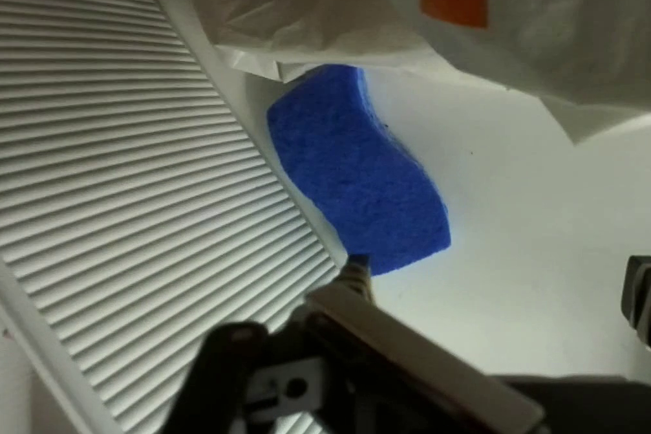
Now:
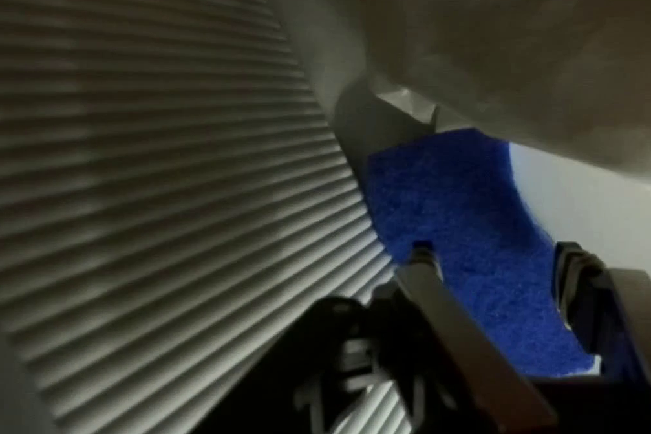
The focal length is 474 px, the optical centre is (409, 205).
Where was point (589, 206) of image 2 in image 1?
[385, 76]
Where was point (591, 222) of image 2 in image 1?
[389, 89]
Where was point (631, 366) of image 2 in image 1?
on the gripper
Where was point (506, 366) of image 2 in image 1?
on the gripper
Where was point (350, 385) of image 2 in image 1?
on the gripper
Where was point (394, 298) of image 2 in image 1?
on the gripper
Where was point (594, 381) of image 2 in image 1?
on the gripper
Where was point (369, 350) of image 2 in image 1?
on the gripper
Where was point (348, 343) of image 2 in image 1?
on the gripper
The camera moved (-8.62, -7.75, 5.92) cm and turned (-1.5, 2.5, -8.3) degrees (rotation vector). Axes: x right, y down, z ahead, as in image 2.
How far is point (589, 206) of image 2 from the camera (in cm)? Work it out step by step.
Same point in image 1: (385, 76)
Lens distortion: small
With the camera's turn undone = (385, 76) rotated by (1.5, -2.5, 8.3) degrees = (384, 59)
Parallax in x = 384 - 589 = -205 px
Pixels from centre = 384 - 409 = -25 px
Depth = (focal length × move right - pixels from centre × move ahead) / parallax = (474 × (-8.62) - (-25) × 5.92) / (-205) = (-4085.88 - (-148)) / (-205) = -3937.88 / (-205) = 19.2 cm
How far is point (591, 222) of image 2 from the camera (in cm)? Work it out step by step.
Same point in image 1: (389, 89)
Lens distortion: small
With the camera's turn undone = (389, 89) rotated by (1.5, -2.5, 8.3) degrees = (386, 72)
Parallax in x = 386 - 591 = -205 px
Pixels from centre = 386 - 409 = -23 px
Depth = (focal length × move right - pixels from centre × move ahead) / parallax = (474 × (-8.62) - (-23) × 5.92) / (-205) = (-4085.88 - (-136.16)) / (-205) = -3949.72 / (-205) = 19.3 cm
